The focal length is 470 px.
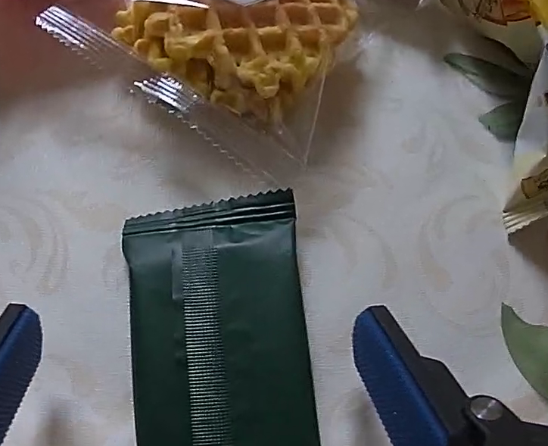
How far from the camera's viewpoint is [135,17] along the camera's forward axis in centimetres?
15.4

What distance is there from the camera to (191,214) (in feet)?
0.469

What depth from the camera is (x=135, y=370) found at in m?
0.122

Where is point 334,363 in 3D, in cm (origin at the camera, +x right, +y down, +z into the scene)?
(1.9, 4.2, 13.5)

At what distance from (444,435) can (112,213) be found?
0.117 meters

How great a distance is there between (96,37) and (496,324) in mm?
175

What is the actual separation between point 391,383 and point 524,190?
0.102 meters

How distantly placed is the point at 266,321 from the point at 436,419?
6.1 cm

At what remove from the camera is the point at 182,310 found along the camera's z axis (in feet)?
0.423

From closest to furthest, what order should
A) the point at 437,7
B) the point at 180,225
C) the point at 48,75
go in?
1. the point at 180,225
2. the point at 48,75
3. the point at 437,7

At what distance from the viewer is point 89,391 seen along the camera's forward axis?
0.399ft

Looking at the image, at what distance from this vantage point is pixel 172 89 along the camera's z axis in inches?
5.73

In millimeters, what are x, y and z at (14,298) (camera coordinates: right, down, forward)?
(-80, 25, 129)

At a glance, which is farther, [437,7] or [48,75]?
[437,7]

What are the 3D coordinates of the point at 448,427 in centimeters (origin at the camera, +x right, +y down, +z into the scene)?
(3.2, 3.6, 7.4)

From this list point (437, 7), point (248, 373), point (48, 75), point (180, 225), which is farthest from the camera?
point (437, 7)

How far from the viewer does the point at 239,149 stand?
0.149 meters

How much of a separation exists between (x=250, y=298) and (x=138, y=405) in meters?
0.043

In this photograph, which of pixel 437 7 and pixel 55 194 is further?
pixel 437 7

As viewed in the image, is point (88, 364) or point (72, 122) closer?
point (88, 364)

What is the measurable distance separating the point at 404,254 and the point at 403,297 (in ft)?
0.048

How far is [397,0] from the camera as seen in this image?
19.1 centimetres

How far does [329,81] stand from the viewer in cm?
17.7
